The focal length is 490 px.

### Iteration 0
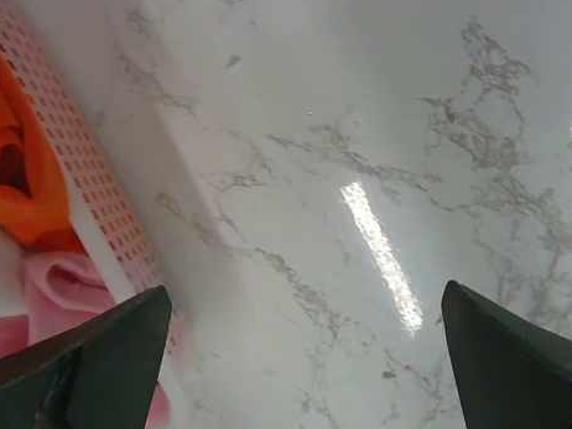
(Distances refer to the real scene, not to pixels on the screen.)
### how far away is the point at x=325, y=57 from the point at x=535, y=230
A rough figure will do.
18 cm.

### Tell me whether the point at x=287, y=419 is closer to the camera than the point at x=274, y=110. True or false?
False.

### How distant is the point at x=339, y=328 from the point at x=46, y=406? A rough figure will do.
29 cm.

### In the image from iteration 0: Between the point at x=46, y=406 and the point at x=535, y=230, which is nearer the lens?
The point at x=46, y=406.


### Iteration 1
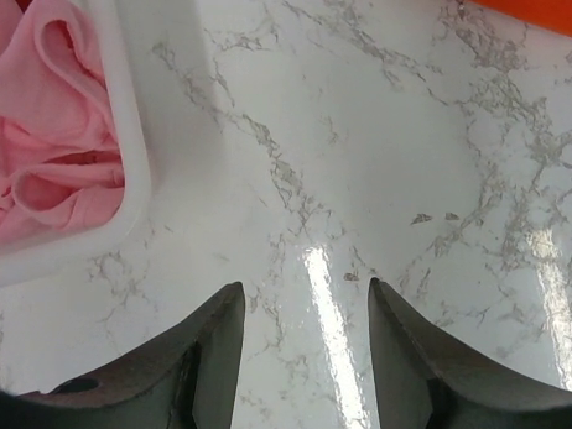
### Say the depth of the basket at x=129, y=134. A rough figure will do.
25 cm.

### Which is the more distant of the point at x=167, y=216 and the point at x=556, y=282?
The point at x=167, y=216.

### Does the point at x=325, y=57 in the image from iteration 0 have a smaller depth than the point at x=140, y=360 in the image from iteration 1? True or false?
False.

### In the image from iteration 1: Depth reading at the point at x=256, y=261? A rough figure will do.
35 cm.


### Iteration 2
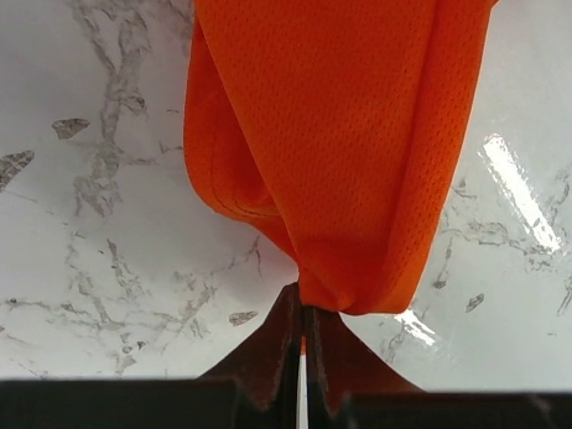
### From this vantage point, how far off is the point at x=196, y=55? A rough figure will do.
13 cm.

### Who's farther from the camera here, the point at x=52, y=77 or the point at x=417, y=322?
The point at x=417, y=322.

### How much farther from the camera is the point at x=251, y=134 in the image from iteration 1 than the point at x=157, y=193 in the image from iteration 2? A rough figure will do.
20 cm.

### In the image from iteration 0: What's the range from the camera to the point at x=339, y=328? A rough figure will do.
36 cm.

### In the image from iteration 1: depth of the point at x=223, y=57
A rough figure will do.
35 cm.

